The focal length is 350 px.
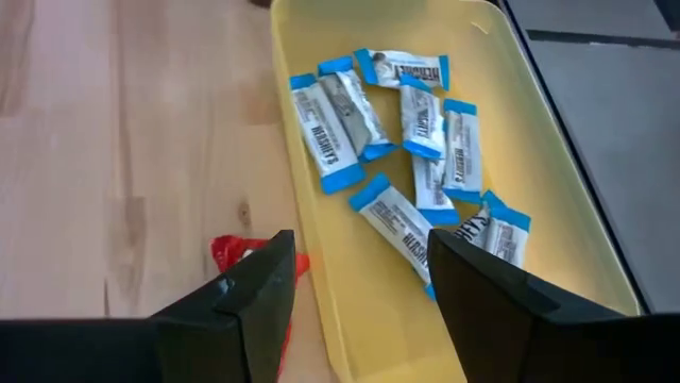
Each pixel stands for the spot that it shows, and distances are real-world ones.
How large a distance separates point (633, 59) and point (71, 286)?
2.616 meters

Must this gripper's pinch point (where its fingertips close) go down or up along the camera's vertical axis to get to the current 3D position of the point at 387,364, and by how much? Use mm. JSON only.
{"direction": "down", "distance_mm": 94}

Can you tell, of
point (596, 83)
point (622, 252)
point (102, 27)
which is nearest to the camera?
point (102, 27)

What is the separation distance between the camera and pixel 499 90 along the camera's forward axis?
0.952ft

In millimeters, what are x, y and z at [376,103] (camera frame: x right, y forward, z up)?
(32, 289, 71)

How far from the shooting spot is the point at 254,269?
77 mm

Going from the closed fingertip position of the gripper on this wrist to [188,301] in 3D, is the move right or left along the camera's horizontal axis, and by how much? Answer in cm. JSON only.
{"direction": "left", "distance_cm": 3.8}

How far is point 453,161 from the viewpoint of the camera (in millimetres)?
270

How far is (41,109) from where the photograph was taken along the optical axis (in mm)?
223

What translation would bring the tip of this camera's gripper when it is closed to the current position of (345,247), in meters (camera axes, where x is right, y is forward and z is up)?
(-0.005, 0.133, -0.022)

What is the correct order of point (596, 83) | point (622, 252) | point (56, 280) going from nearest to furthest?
point (56, 280) → point (622, 252) → point (596, 83)

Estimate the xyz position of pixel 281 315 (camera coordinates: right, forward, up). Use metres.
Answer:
(-0.014, 0.084, -0.031)

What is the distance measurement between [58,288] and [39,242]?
30mm

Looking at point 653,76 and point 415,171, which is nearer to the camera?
point 415,171

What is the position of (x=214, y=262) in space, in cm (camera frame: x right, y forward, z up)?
(-7.8, 21.7, -4.6)

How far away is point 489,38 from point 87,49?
310mm

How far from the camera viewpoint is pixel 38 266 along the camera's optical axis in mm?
193

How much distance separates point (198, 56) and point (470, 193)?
23.4 centimetres

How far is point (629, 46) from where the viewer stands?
195.2cm

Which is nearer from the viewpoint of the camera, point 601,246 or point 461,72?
point 601,246

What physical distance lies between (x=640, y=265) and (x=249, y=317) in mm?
1872

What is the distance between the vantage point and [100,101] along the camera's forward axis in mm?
235

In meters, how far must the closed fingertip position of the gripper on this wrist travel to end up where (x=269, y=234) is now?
0.136

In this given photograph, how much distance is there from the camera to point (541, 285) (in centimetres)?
7.0

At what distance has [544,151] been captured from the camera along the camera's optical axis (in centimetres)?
25.8

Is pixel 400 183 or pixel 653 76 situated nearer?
pixel 400 183

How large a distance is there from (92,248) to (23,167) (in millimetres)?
67
